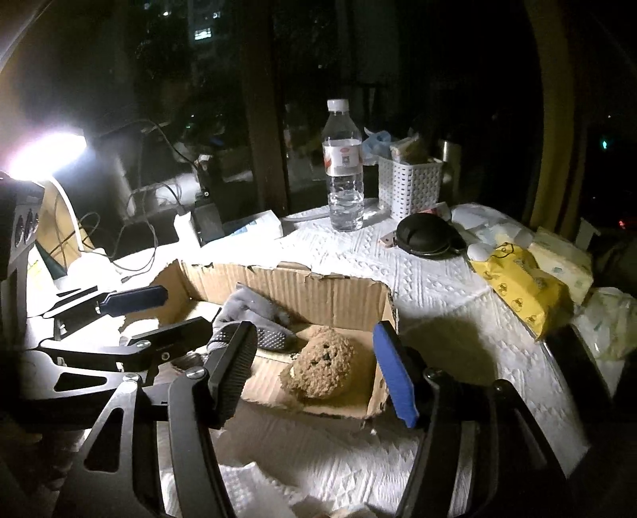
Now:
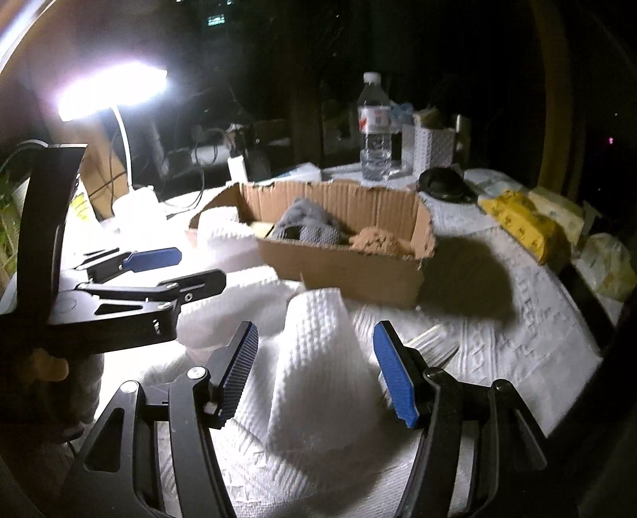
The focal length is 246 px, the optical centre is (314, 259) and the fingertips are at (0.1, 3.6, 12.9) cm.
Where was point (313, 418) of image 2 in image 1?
out of view
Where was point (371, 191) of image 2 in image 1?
[324, 280]
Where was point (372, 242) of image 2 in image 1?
[320, 358]
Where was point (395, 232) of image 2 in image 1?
[357, 328]
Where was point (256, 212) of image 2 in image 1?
[201, 291]
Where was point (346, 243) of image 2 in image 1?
[292, 349]
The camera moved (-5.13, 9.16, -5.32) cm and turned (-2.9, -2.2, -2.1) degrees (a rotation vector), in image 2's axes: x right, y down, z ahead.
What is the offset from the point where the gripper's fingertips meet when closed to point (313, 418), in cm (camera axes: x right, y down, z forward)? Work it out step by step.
Match in image 1: out of view, so can't triangulate
Estimated depth ~ 12.3 cm
Right of the camera ~ -0.1 cm
Down from the camera ~ 9.3 cm
Offset = (right, down, depth) - fingertips = (-0.1, 9.3, 12.3) - (0.1, 3.6, 12.9) = (-0.2, 5.7, -0.6) cm
Between the fingers? no
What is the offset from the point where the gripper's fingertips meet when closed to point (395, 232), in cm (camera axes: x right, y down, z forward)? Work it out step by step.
Match in image 1: (357, 328)
Lens distortion: small
Corrected for the turn = (357, 328) rotated by (2.9, 2.2, 2.1) degrees = (364, 317)
Disparity in y = 317 - 232 = 85 px
Pixels from centre = 317 - 259 = 58 px
Depth = (focal length * move down - pixels from centre * move ahead) / disparity = (246 * 9.16 - 58 * (-5.32)) / 85 = (2253.36 - (-308.56)) / 85 = 2561.92 / 85 = 30.1 cm
Right of the camera ~ 10.2 cm
Down from the camera ~ -3.5 cm
Offset = (right, down, depth) - fingertips = (10.2, -3.5, 30.1) - (0.1, 3.6, 12.9) = (10.1, -7.1, 17.2) cm
Between the fingers? no
